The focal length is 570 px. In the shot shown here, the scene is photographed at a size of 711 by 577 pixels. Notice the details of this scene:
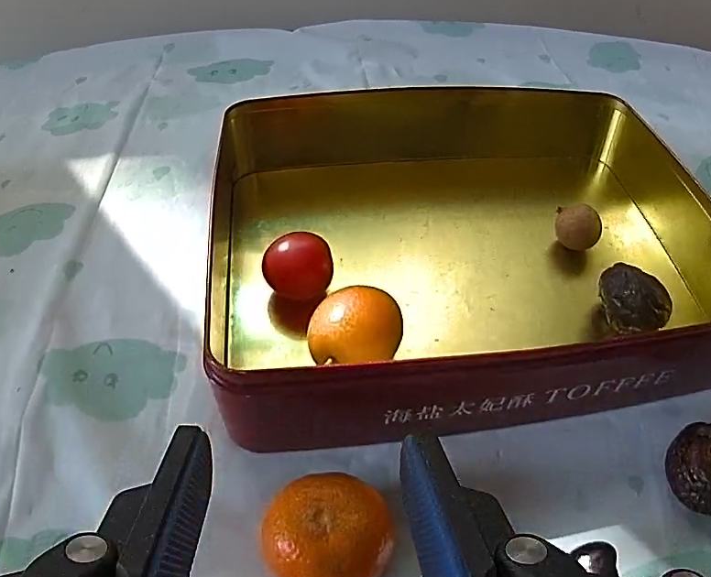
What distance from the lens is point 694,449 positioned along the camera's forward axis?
18.4 centimetres

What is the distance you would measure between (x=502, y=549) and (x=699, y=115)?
18.12 inches

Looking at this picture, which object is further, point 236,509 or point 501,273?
point 501,273

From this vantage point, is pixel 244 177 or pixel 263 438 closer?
pixel 263 438

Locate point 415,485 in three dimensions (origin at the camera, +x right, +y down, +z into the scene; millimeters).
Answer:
(13, 40, 109)

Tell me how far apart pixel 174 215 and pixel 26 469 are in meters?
0.159

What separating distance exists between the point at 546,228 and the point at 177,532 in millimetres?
258

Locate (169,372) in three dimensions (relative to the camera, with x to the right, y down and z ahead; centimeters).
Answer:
(-7.8, 3.6, 22.8)

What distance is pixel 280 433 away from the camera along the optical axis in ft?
0.637

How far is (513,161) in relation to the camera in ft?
1.092

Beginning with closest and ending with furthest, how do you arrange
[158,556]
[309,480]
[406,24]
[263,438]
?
1. [158,556]
2. [309,480]
3. [263,438]
4. [406,24]

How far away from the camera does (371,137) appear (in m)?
0.314

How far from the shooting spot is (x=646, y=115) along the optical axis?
1.269 feet

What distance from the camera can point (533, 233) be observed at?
29.1 centimetres

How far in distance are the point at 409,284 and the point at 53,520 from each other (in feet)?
0.611

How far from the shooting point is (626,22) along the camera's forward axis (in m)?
0.589

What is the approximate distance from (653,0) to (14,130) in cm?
71.1

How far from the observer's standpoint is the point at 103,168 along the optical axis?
329 millimetres

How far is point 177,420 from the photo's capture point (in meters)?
0.213

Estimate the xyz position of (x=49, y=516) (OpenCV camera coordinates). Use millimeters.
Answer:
(-116, 88, 180)

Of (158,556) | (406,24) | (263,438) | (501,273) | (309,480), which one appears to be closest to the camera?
(158,556)

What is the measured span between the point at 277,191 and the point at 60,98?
23.9 cm

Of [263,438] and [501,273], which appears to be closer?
[263,438]
